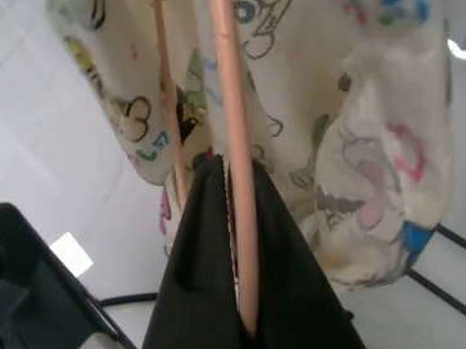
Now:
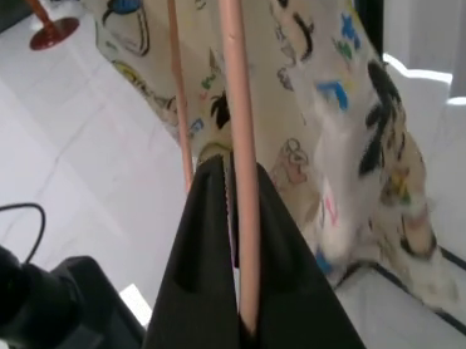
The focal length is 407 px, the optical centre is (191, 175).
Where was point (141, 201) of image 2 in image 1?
[70, 145]
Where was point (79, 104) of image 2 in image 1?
out of view
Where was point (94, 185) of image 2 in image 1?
[17, 128]
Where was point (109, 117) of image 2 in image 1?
[30, 53]
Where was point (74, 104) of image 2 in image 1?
out of view
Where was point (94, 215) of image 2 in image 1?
[19, 161]
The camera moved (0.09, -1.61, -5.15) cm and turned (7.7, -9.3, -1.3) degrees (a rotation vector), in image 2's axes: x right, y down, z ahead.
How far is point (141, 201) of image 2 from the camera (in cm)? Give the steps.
Same point in image 1: (70, 145)
Lens distortion: small
With the camera's turn undone = (70, 145) rotated by (-7.7, 9.3, 1.3) degrees = (139, 198)
Shift in y = 198 - 201 = -3 px, too small to triangulate
Depth: about 155.2 cm
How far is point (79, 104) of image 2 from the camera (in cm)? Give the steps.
Same point in image 1: out of view, so can't triangulate
Depth: about 215.4 cm
